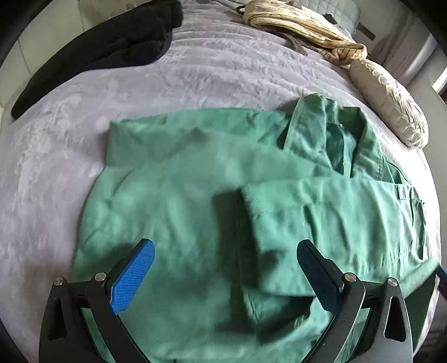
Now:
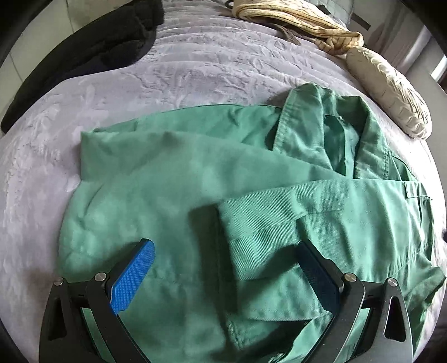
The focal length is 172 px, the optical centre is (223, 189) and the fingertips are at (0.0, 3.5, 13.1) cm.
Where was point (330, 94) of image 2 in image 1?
[332, 104]
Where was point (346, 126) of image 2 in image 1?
[345, 133]
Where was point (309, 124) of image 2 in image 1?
[313, 129]
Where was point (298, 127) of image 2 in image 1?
[304, 132]
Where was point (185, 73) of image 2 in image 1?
[206, 78]
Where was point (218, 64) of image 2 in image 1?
[235, 71]
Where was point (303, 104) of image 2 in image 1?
[309, 113]
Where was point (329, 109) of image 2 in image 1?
[331, 117]
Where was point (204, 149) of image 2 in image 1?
[227, 145]
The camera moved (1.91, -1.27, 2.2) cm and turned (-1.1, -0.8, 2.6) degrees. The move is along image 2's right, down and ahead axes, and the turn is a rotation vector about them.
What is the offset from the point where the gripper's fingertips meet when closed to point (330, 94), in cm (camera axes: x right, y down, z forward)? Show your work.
In image 1: (332, 104)
Lens distortion: too large to triangulate
Estimated depth ≈ 16.9 cm
Right of the camera ≈ 14.0 cm
Down from the camera ≈ -12.5 cm
Offset = (right, down, depth) - fingertips = (14.0, -12.5, 16.9) - (0.0, 3.5, 13.1) = (14.0, -16.0, 3.8) cm
Between the fingers? no
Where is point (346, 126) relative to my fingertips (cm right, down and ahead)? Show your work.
In image 1: (345, 133)
Lens distortion: too large to triangulate
Estimated depth ≈ 15.9 cm
Right of the camera ≈ 14.8 cm
Down from the camera ≈ -7.7 cm
Offset = (right, down, depth) - fingertips = (14.8, -7.7, 15.9) - (0.0, 3.5, 13.1) = (14.8, -11.2, 2.8) cm
Between the fingers? no
